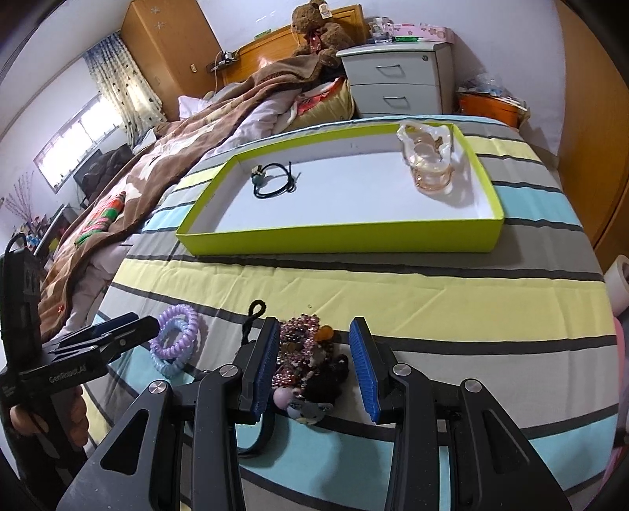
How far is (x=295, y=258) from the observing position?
19.0 cm

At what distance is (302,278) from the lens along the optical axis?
17.6 cm

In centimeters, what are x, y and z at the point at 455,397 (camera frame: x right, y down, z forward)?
(4.7, 4.5, 6.1)

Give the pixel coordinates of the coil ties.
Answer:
(175, 338)

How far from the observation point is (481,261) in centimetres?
13.6

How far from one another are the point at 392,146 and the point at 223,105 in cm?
112.9

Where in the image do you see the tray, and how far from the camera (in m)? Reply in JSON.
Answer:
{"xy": [338, 236], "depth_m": 0.159}

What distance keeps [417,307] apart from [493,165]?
185mm

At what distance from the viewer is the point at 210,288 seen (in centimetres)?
20.0

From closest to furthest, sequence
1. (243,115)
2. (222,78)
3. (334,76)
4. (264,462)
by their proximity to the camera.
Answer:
(264,462)
(243,115)
(334,76)
(222,78)

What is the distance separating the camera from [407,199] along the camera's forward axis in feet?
0.62

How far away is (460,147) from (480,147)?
0.06 metres

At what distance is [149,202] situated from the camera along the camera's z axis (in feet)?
1.78

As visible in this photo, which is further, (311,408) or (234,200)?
(234,200)

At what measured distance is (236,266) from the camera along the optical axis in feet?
0.68

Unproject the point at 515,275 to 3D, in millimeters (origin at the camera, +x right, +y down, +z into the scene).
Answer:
(136, 8, 120)

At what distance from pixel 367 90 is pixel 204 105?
123.6cm

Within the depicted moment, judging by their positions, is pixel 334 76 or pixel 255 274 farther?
pixel 334 76

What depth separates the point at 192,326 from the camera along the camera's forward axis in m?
0.17
